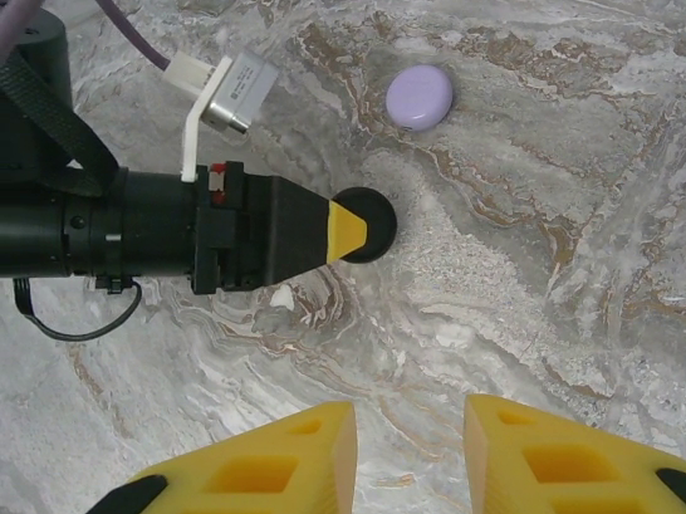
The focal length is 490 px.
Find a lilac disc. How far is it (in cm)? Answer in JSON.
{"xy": [420, 92], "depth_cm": 34.9}
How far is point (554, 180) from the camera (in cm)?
31.0
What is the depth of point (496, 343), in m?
0.292
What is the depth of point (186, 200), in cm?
22.7
